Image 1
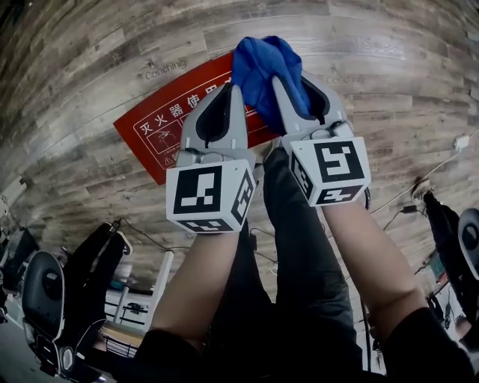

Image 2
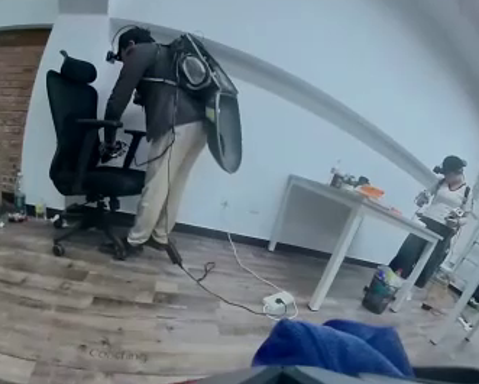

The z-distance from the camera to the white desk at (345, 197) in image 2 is 3.8 feet.
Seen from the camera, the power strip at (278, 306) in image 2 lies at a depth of 3.5 feet.
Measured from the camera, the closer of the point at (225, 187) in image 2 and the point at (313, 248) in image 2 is the point at (225, 187) in image 2.
